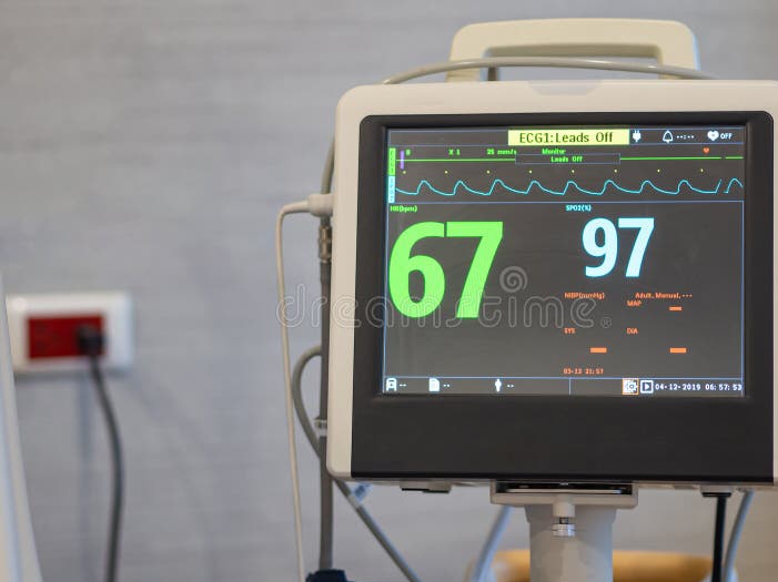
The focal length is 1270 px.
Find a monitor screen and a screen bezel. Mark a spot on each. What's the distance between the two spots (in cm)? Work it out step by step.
Monitor screen: at (566, 262), depth ~ 86.9 cm
Screen bezel: at (568, 420), depth ~ 85.6 cm
Difference across the image ~ 10.7 cm
Depth difference = 86.9 - 85.6 = 1.3 cm
Straight-line distance = sqrt(difference across the image**2 + depth difference**2) = sqrt(10.7**2 + 1.3**2) = 10.8 cm
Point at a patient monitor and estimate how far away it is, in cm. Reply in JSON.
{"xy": [567, 283], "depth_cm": 86.9}
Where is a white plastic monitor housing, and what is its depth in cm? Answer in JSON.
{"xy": [584, 103], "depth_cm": 87.9}
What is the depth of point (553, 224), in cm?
87.3
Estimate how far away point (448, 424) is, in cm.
86.0
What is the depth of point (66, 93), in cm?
119.9
